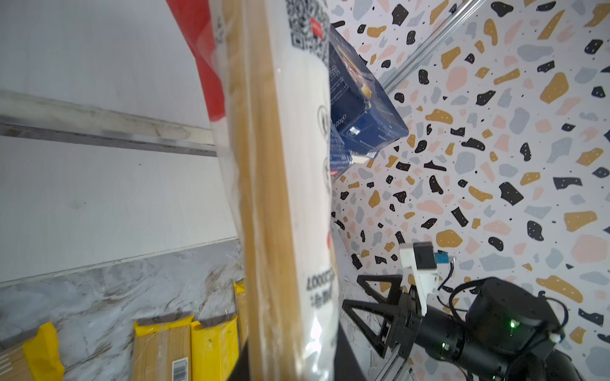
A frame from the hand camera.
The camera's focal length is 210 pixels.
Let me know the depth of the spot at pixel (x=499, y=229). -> 22 in
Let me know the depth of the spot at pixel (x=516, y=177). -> 21 in
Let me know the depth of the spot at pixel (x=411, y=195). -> 28 in
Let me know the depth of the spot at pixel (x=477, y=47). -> 22 in
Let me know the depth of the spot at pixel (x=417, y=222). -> 28 in
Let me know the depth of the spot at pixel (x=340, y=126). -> 10 in
